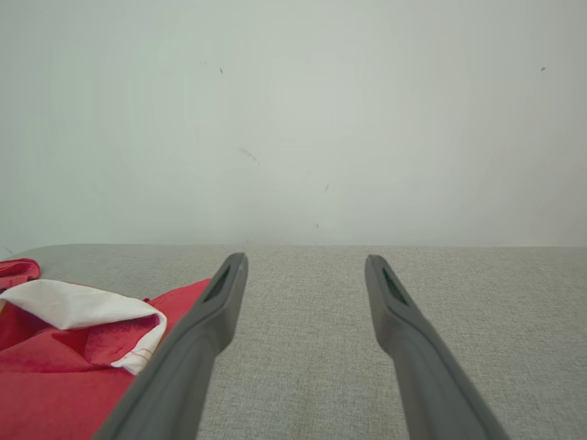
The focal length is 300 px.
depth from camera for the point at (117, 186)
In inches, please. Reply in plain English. The point at (117, 186) is at a depth of 29.9 in.
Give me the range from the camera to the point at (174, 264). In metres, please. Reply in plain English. Along the camera's viewing axis, the point at (174, 264) is 0.409 m out.
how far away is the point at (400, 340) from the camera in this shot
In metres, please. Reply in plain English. Along the camera's viewing axis, the point at (400, 340) is 0.074 m out.
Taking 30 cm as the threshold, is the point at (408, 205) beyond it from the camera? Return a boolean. true
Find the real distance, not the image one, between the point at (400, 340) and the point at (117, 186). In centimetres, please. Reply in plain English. In the real scene, the point at (400, 340) and the point at (117, 186) are separated by 83.3 cm, point to point.
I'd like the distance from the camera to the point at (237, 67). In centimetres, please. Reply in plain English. Looking through the camera, the point at (237, 67) is about 58.0 cm away.
